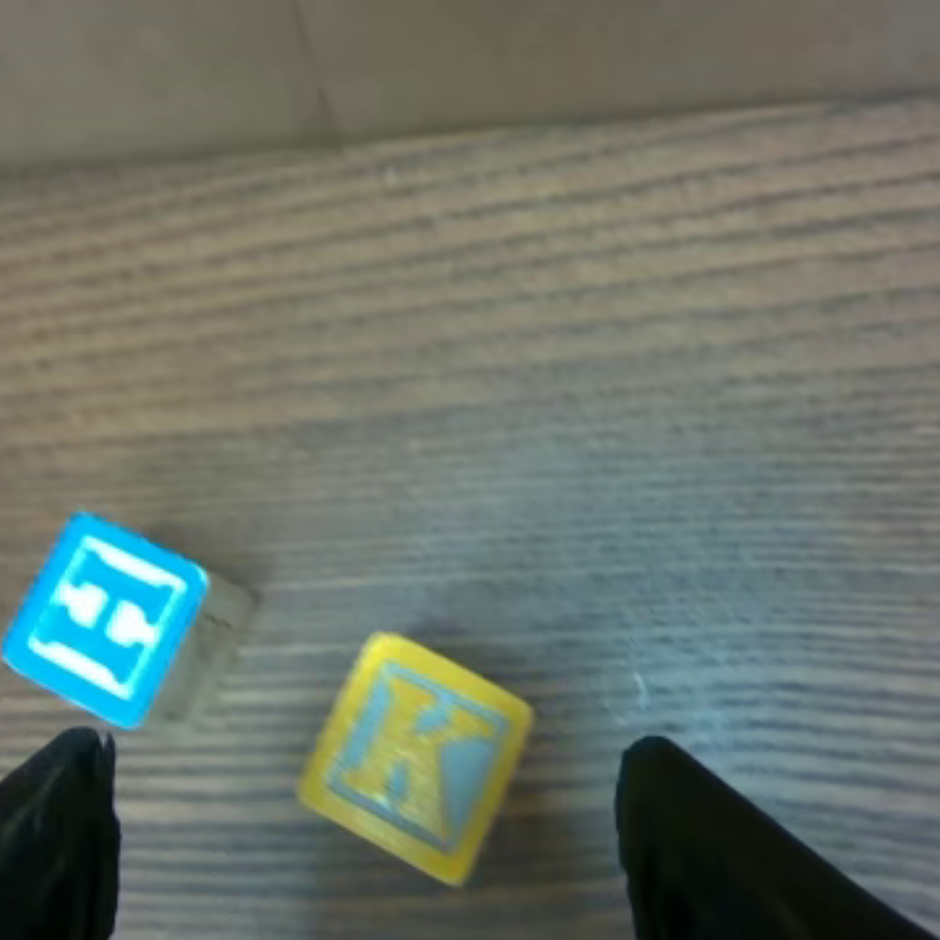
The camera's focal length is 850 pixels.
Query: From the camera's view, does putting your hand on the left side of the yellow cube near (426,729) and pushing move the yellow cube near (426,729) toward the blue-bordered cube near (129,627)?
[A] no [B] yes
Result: [A]
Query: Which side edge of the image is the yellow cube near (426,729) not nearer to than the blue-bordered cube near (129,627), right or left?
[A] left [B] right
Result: [A]
